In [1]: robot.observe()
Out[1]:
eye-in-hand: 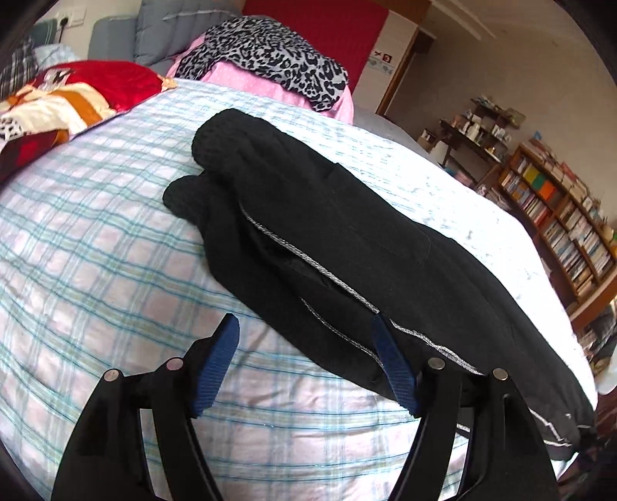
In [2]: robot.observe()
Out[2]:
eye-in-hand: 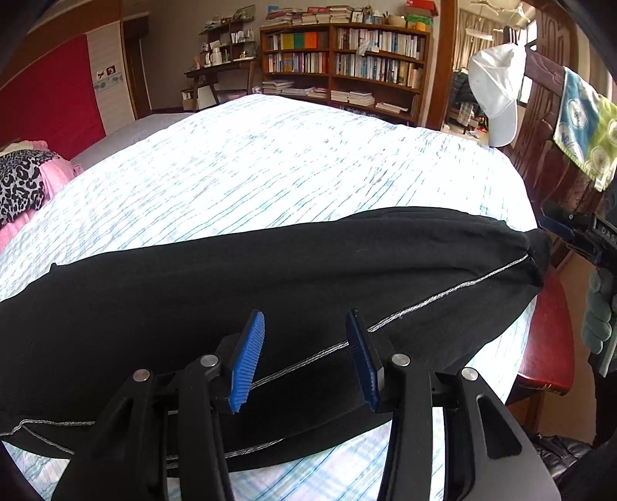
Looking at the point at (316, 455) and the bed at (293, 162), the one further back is the bed at (293, 162).
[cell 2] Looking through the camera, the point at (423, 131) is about 44.3 cm away.
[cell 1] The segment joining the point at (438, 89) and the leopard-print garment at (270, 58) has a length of 403.5 cm.
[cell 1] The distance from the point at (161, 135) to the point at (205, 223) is 20.2 cm.
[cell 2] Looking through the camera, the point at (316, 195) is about 28.8 cm away.
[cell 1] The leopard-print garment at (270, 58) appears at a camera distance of 61.5 cm.
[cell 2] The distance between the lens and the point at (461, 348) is 12.7 cm.
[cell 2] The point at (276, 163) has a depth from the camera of 35.5 cm.
